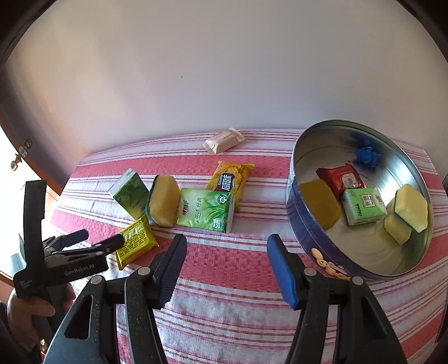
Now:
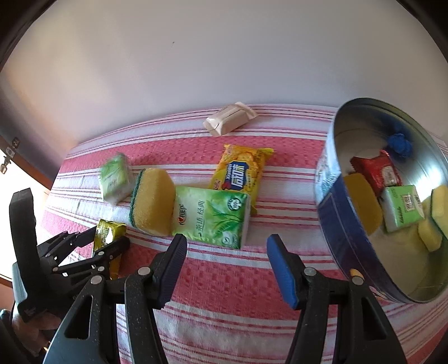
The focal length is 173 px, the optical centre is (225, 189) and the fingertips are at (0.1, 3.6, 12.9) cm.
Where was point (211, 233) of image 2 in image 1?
[205, 220]
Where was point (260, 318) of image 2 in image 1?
[240, 289]
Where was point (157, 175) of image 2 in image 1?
[168, 180]
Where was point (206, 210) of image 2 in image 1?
[202, 203]
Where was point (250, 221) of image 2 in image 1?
[234, 215]
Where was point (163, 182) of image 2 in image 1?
[172, 185]
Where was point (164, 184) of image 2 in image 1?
[173, 187]
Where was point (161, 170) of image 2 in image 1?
[171, 176]
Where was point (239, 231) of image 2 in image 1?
[225, 219]
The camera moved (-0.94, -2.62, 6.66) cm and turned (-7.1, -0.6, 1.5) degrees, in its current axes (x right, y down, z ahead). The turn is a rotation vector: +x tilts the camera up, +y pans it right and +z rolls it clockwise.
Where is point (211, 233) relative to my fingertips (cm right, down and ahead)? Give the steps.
Same point in image 1: (205, 220)
Lens distortion: small
With the camera's turn undone = (205, 220) rotated by (7.1, 0.6, -1.5) degrees = (208, 199)
Shift in y = 199 - 233 = -34 px
Pixels from centre = 199 - 189 = 10 px
Depth = (focal length * move down - pixels from centre * move ahead) / shift = (173 * (-2.62) - 10 * 6.66) / (-34) = (-453.26 - 66.6) / (-34) = -519.86 / (-34) = 15.3 cm
Right of the camera = (x - centre x) * depth / focal length = (211 - 225) * 15.3 / 173 = -1.2 cm
Down from the camera = (y - centre y) * depth / focal length = (233 - 189) * 15.3 / 173 = 3.9 cm
Offset = (right, down, depth) - fingertips = (-1.2, 3.9, 15.3) - (0.1, 3.6, 12.9) = (-1.3, 0.3, 2.4) cm
Would closing now pinch that exact spot? no
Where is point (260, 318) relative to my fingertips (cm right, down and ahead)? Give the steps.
Same point in image 1: (240, 289)
Lens distortion: too large to triangulate
Estimated depth: about 12.7 cm
Right of the camera: about 3.3 cm
Down from the camera: about 12.3 cm
Offset = (right, down, depth) - fingertips = (3.3, 12.3, 12.7) - (0.1, 3.6, 12.9) = (3.2, 8.7, -0.2) cm
Would closing now pinch that exact spot? no
